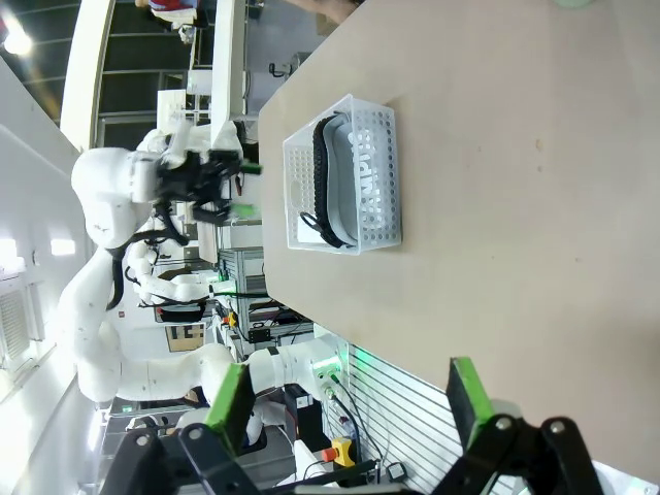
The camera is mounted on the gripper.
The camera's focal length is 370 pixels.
The basket located at (376, 175) appears at a camera distance of 485 mm.
Out of the point at (514, 377) and the point at (416, 246), closest to the camera is the point at (514, 377).
The additional distance from the camera to the point at (15, 161), beyond the point at (423, 332), is 1924 mm.
